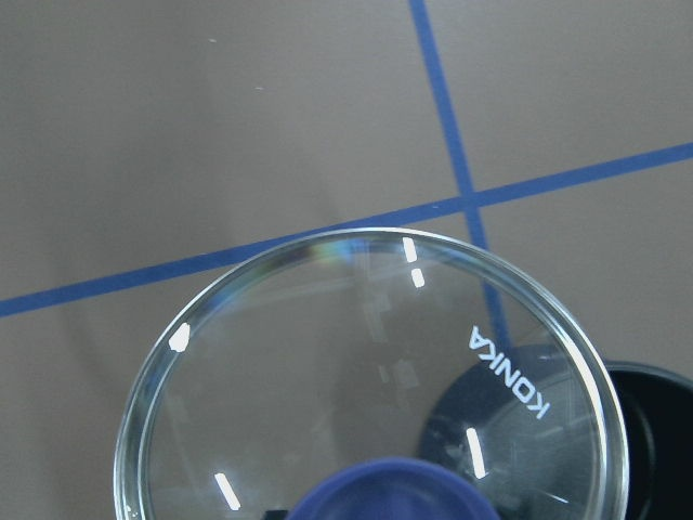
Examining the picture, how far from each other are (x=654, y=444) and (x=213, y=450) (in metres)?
0.28

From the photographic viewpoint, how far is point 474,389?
0.23 meters

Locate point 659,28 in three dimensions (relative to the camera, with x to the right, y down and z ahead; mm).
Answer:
(206, -154, 329)

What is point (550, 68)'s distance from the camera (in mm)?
325

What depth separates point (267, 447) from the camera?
23.0cm

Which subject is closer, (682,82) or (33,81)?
(33,81)

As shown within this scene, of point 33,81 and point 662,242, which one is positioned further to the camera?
point 662,242

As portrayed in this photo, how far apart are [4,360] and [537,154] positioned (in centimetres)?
36.2

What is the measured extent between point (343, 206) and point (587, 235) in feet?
0.53

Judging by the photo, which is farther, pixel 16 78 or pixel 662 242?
pixel 662 242

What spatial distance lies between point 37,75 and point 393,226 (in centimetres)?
24.0

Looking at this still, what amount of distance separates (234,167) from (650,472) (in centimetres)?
33.6

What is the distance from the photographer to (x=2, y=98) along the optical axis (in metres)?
0.31

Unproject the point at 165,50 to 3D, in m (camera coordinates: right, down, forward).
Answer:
(-0.113, -0.132, 0.312)

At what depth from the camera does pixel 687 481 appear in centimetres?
30.8

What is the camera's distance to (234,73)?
315mm

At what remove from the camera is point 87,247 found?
31.2 centimetres

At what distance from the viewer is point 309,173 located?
1.045ft

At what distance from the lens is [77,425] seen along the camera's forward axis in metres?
0.32

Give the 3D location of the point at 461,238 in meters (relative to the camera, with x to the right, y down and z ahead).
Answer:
(0.075, -0.015, 0.325)

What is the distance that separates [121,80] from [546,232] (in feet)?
0.94
